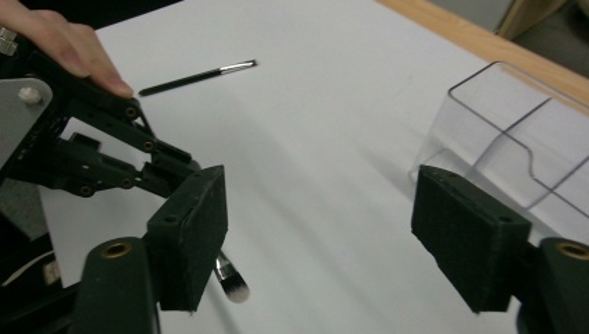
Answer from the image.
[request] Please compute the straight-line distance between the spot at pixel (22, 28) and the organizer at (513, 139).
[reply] 262 mm.
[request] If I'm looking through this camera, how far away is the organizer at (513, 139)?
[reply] 178 mm.
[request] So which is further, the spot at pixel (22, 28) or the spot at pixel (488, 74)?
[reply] The spot at pixel (488, 74).
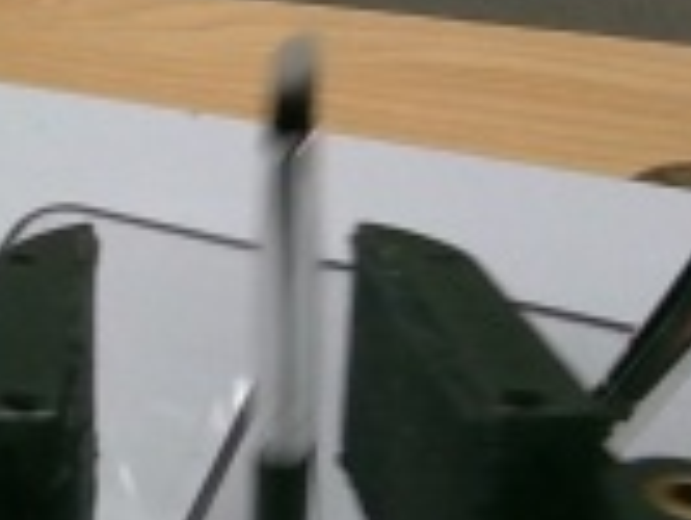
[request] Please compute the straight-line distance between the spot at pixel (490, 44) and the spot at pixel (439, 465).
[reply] 334 mm.
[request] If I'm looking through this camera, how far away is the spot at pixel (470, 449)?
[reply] 79 mm.
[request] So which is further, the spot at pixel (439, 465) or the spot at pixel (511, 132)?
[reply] The spot at pixel (511, 132).
